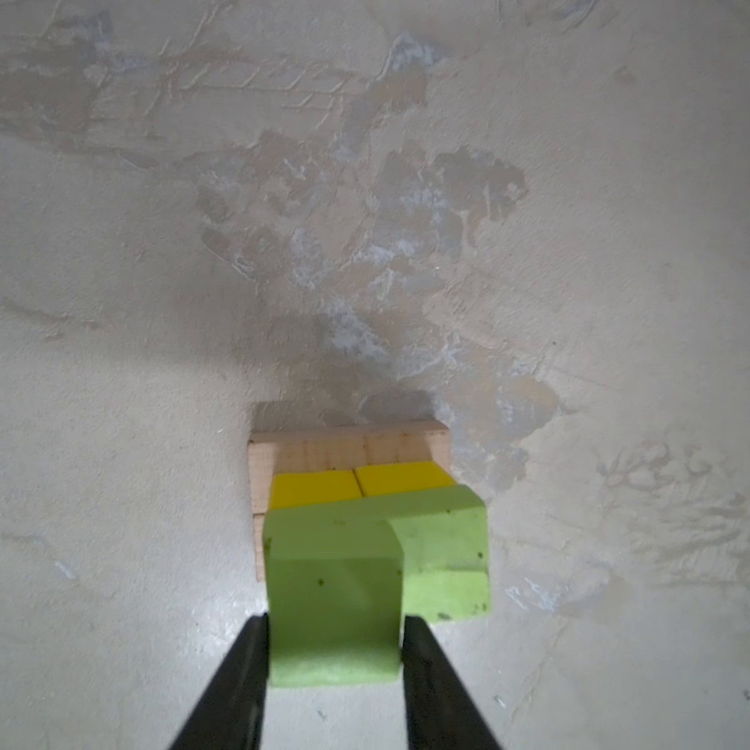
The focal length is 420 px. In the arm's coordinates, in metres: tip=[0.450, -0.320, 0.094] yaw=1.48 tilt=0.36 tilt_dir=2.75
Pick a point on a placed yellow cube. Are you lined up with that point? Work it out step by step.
Placed yellow cube: pixel (420, 475)
Where the gripper would land: (333, 605)
Error right in the image: about 0.034 m
Error up in the image: about 0.009 m
Image right, in the arm's axes = (cos(yaw), sin(yaw)) = (cos(1.48), sin(1.48)) = (0.091, 0.996)
Image up, in the arm's axes = (-sin(yaw), cos(yaw)) = (-0.996, 0.091)
Move = error right * image right + error up * image up = 0.034 * (0.091, 0.996) + 0.009 * (-0.996, 0.091) = (-0.006, 0.035) m
Goal = tip + move = (0.450, -0.320) + (-0.006, 0.035) = (0.444, -0.285) m
Distance to move = sqrt((-0.006)^2 + 0.035^2) = 0.036 m
Lined up (within 0.02 m)? 0.036 >= 0.02, so no
